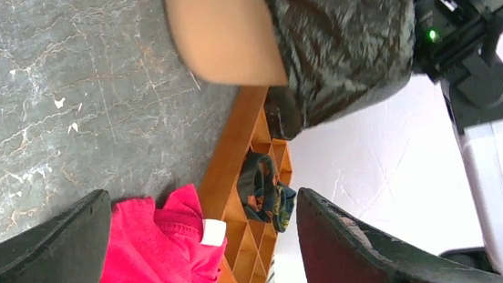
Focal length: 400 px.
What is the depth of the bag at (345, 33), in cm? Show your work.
True span ≈ 12.1 cm
Edge pixels: (275, 33), (413, 33)
Apparent span = 413 - 275 = 138 px
Depth = focal length · true span / apparent span = 400 · 12.1 / 138 = 35.1 cm
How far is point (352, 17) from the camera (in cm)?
34.9
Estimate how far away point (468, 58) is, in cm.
37.4
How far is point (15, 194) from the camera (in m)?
0.271
